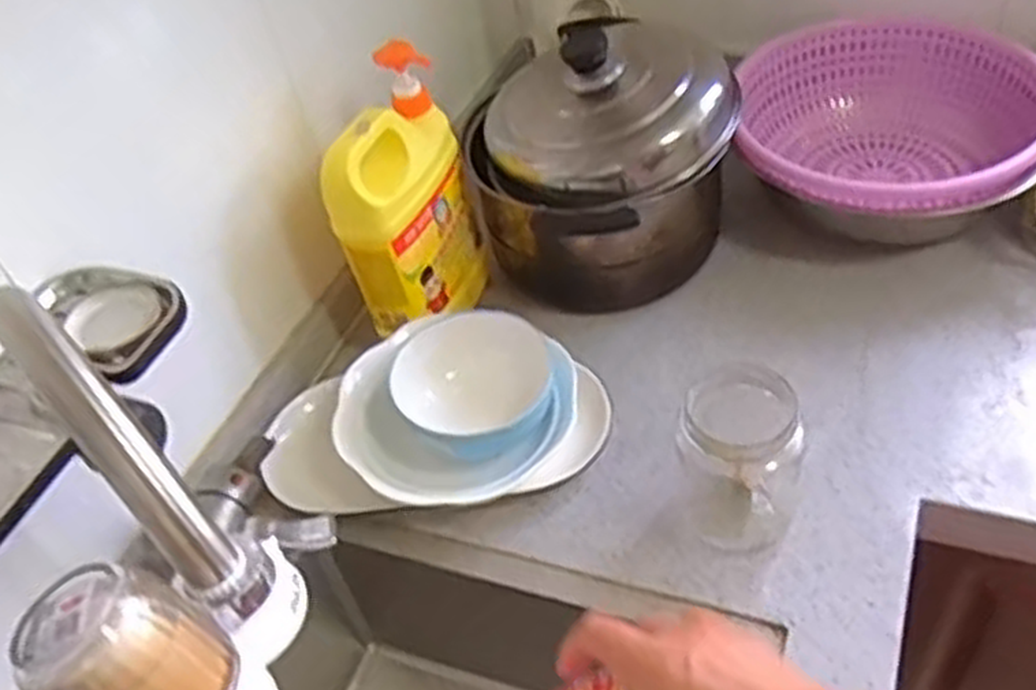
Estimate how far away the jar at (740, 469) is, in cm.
68.6
